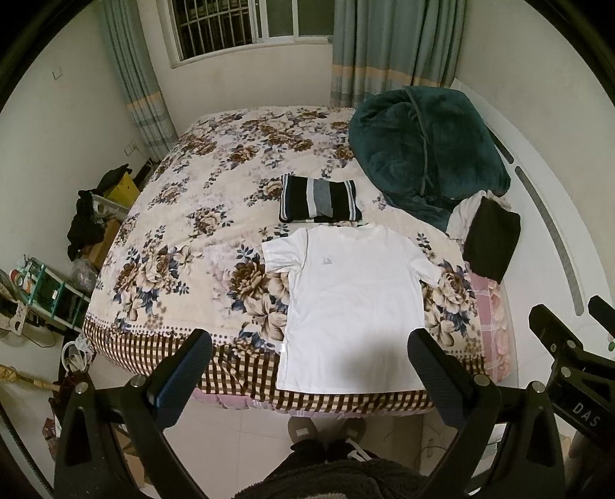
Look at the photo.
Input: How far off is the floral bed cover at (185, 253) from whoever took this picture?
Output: Its depth is about 832 millimetres.
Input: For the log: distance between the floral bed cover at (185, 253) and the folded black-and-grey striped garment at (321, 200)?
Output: 568 millimetres
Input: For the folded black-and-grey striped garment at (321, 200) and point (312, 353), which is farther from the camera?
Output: It would be the folded black-and-grey striped garment at (321, 200).
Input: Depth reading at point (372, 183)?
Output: 980 millimetres.
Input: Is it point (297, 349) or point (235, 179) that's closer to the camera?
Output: Point (297, 349) is closer to the camera.
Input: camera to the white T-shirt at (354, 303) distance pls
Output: Close to 741 millimetres.
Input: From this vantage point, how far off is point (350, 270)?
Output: Point (350, 270) sits about 788 millimetres away.
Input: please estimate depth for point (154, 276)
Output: Depth: 786 millimetres.
